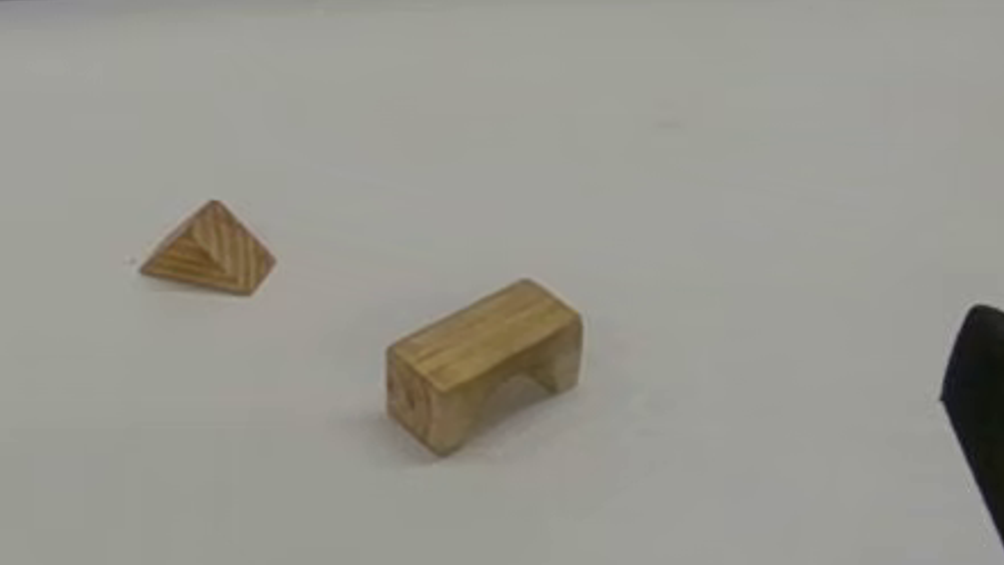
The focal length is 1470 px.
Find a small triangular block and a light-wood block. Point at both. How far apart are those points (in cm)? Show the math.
Small triangular block: pixel (210, 256), depth ≈ 55.1 cm
Light-wood block: pixel (504, 340), depth ≈ 47.6 cm
Gap in the image plane ≈ 10.6 cm
Depth gap = 55.1 - 47.6 = 7.5 cm
Total distance = sqrt(gap in the image plane^2 + depth gap^2) = sqrt(10.6^2 + 7.5^2) = 13.0 cm
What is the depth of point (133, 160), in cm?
62.2
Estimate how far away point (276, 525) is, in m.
0.460
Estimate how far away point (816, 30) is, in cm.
67.3
